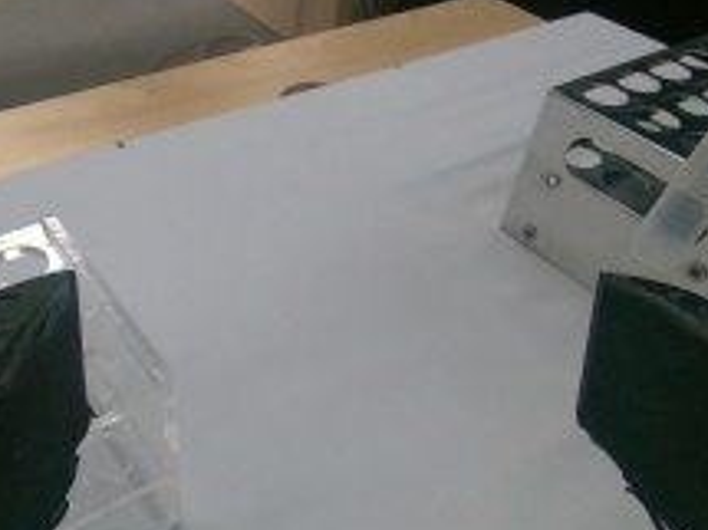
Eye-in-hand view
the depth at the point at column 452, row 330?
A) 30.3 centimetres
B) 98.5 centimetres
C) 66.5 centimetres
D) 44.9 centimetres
A
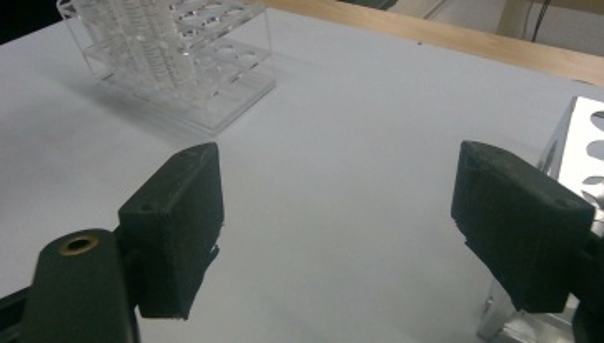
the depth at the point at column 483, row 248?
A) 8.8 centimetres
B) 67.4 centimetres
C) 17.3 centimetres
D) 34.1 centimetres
A
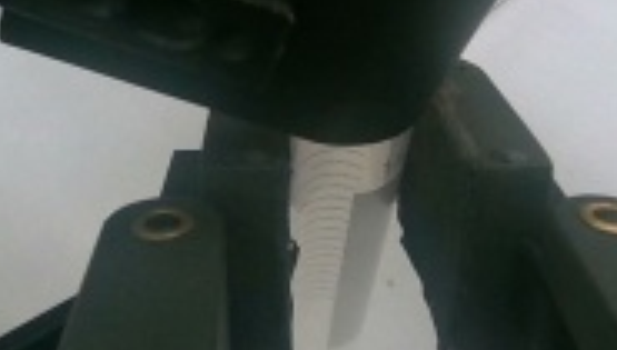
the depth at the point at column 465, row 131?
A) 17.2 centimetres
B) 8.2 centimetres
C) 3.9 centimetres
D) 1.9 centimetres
B
